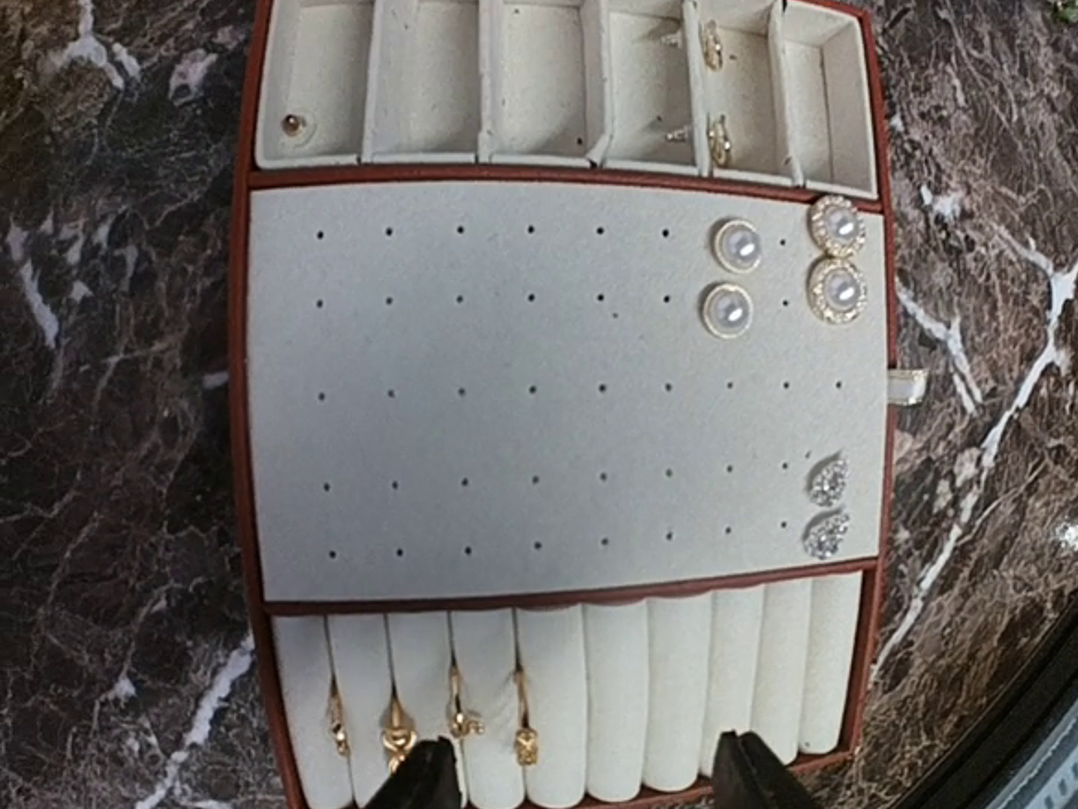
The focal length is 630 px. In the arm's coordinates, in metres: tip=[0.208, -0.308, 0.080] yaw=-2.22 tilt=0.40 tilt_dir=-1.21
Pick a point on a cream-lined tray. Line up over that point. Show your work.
Cream-lined tray: at (579, 78)
Where the gripper would land: (544, 659)
Gap right in the image ≈ 0.013 m
Gap up in the image ≈ 0.134 m
Image right, in the arm's axes = (cos(yaw), sin(yaw)) = (cos(-2.22), sin(-2.22)) = (-0.605, -0.797)
Image up, in the arm's axes = (-sin(yaw), cos(yaw)) = (0.797, -0.605)
Move = gap right * image right + gap up * image up = 0.013 * (-0.605, -0.797) + 0.134 * (0.797, -0.605) = (0.099, -0.091) m
Target = tip + move = (0.208, -0.308) + (0.099, -0.091) = (0.307, -0.399) m
Distance to move = sqrt(0.099^2 + (-0.091)^2) = 0.134 m
Lined up before the move (within 0.02 m)? 0.134 >= 0.02, so no
